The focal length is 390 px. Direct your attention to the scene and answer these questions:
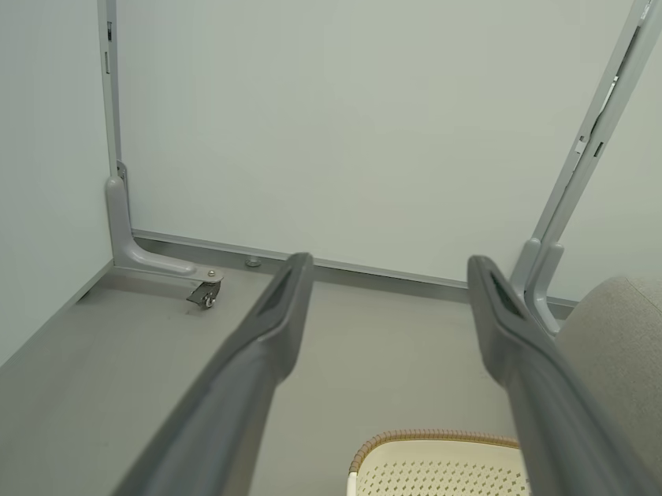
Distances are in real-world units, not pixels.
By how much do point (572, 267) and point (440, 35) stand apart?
0.669 meters

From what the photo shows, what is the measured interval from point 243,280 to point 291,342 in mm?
908

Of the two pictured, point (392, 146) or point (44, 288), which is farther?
point (392, 146)

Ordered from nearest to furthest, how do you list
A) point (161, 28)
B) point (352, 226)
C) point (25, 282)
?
point (25, 282) → point (161, 28) → point (352, 226)

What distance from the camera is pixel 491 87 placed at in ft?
2.479

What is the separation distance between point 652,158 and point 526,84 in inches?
14.60

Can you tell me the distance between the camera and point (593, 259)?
935 mm

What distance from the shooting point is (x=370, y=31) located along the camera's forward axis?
720mm

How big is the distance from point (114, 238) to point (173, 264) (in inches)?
4.60

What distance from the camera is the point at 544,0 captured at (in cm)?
67.4

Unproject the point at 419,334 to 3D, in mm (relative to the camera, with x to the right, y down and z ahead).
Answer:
(209, 206, 891)

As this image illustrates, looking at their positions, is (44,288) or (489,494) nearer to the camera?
(489,494)

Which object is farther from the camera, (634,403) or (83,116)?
(83,116)

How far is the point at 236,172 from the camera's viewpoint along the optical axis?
0.871 metres

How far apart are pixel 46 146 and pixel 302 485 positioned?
1.996ft

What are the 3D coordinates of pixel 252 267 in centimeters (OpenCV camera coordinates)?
(-19.6, 5.0, 101.7)

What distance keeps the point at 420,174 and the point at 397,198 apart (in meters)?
0.075

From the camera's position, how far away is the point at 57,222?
633 mm

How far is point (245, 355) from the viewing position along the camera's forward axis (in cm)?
7.7

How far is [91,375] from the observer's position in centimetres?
69.3

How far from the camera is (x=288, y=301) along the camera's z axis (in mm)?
88

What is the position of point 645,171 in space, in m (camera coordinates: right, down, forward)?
(0.740, -0.183, 0.819)

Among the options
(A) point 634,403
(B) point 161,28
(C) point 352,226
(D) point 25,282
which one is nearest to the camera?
(A) point 634,403
